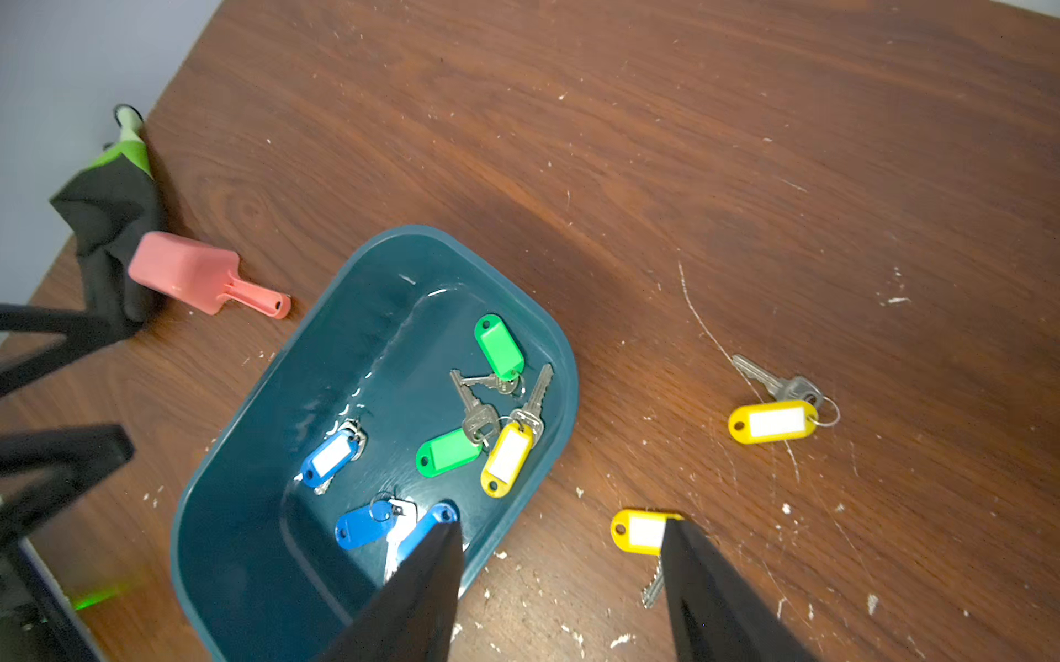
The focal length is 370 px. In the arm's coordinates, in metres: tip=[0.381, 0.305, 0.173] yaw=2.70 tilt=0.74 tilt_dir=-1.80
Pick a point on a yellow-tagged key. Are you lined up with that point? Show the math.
Yellow-tagged key: pixel (774, 421)
Going straight down, the gripper lands at: (600, 482)
Offset right in the image ~ 0.102 m
Offset up in the image ~ 0.036 m
Image right, in the arm's axes = (cos(yaw), sin(yaw)) = (cos(2.70), sin(2.70)) = (-0.904, 0.427)
Image up, in the arm's axes = (-sin(yaw), cos(yaw)) = (-0.427, -0.904)
Move = offset right * image right + offset up * image up = 0.102 * (-0.904, 0.427) + 0.036 * (-0.427, -0.904) = (-0.108, 0.011) m
New position = tip + move = (0.381, 0.305) + (-0.108, 0.011) = (0.273, 0.316) m
Distance to move = sqrt((-0.108)**2 + 0.011**2) = 0.109 m
Lined up (within 0.02 m)? 0.109 >= 0.02, so no
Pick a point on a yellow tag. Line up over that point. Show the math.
Yellow tag: pixel (513, 447)
Going straight down, the gripper lands at: (600, 482)
Offset right in the image ~ -0.056 m
Offset up in the image ~ 0.020 m
Image right, in the arm's axes = (cos(yaw), sin(yaw)) = (cos(2.70), sin(2.70)) = (-0.904, 0.427)
Image up, in the arm's axes = (-sin(yaw), cos(yaw)) = (-0.427, -0.904)
Move = offset right * image right + offset up * image up = -0.056 * (-0.904, 0.427) + 0.020 * (-0.427, -0.904) = (0.042, -0.042) m
New position = tip + move = (0.381, 0.305) + (0.042, -0.042) = (0.423, 0.263) m
Distance to move = sqrt(0.042**2 + (-0.042)**2) = 0.059 m
Lined up before moving (within 0.02 m)? 0.059 >= 0.02, so no
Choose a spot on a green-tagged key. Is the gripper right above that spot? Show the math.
Green-tagged key: pixel (498, 346)
Going straight down, the gripper lands at: (600, 482)
Offset right in the image ~ -0.068 m
Offset up in the image ~ 0.084 m
Image right, in the arm's axes = (cos(yaw), sin(yaw)) = (cos(2.70), sin(2.70)) = (-0.904, 0.427)
Image up, in the arm's axes = (-sin(yaw), cos(yaw)) = (-0.427, -0.904)
Move = offset right * image right + offset up * image up = -0.068 * (-0.904, 0.427) + 0.084 * (-0.427, -0.904) = (0.026, -0.105) m
New position = tip + move = (0.381, 0.305) + (0.026, -0.105) = (0.407, 0.200) m
Distance to move = sqrt(0.026**2 + (-0.105)**2) = 0.108 m
Lined up (within 0.02 m)? 0.108 >= 0.02, so no
